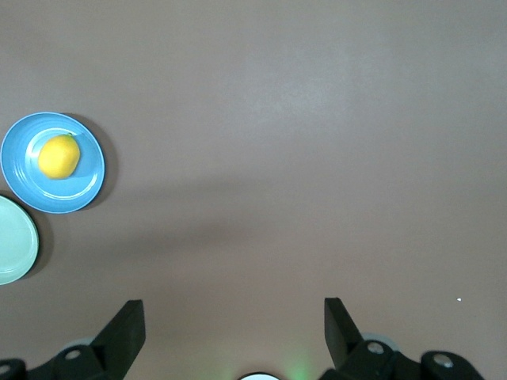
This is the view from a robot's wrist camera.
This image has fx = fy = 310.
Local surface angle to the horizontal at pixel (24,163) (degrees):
13 deg
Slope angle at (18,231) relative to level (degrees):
1 deg
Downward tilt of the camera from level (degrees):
79 deg
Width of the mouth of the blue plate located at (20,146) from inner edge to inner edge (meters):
0.181 m
